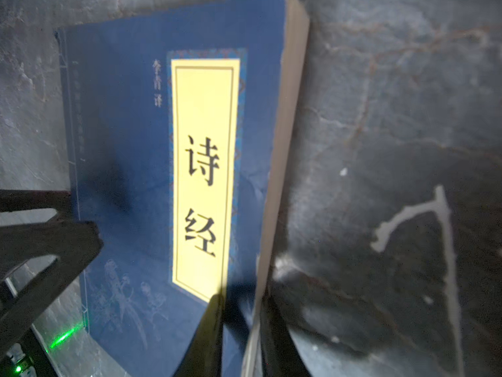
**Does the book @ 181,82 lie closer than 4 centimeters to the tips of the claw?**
no

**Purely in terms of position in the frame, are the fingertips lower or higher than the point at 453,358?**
higher

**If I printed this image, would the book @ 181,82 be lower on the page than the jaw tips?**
no

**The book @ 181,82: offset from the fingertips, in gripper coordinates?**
left by 2.6 centimeters, then up by 8.0 centimeters, then forward by 2.9 centimeters

